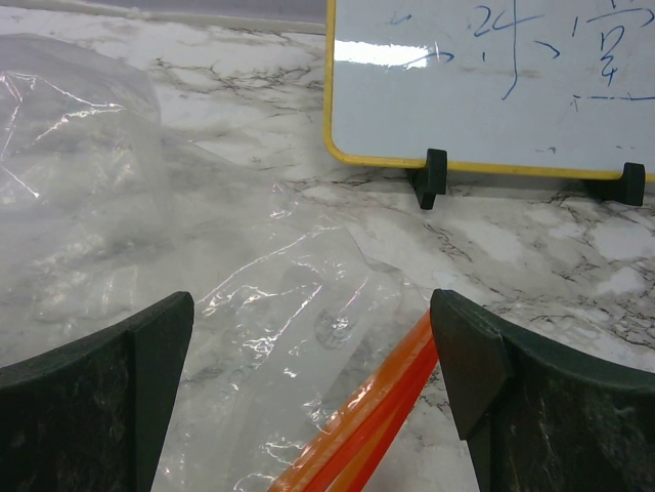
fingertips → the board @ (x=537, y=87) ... 10.2 in
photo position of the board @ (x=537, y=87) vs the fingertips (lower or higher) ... higher
